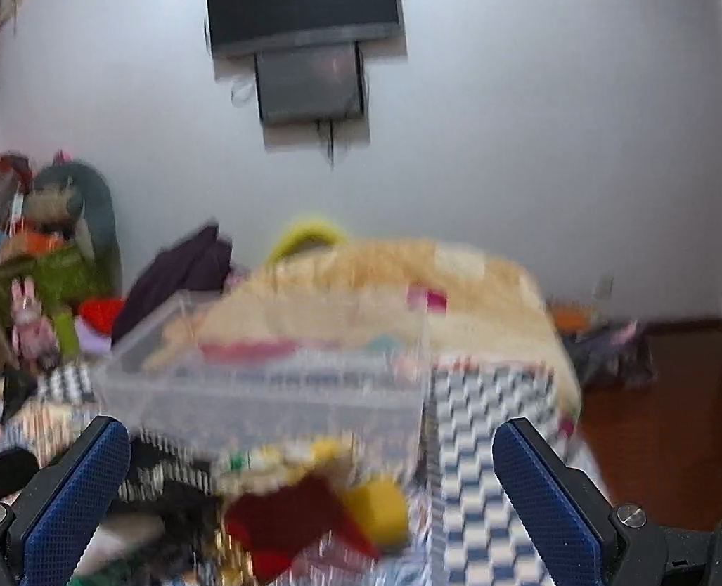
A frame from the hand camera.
Along the viewing axis, pixel 292,270 lies beyond the red cloth located at 292,518 by 779 mm.
Seen from the camera, pixel 616,117 lies at a depth of 1475 mm.
In the real scene, pixel 623,39 and the red cloth located at 292,518 are separated by 2017 mm, point to point.
Pixel 247,404 lies at roughly 271 mm from the camera.
Pixel 526,512 appears at a camera distance of 93 mm.
The picture puts pixel 623,39 at a depth of 1350 mm.
Checking pixel 461,481 against pixel 384,62, the one with less depth is pixel 461,481.
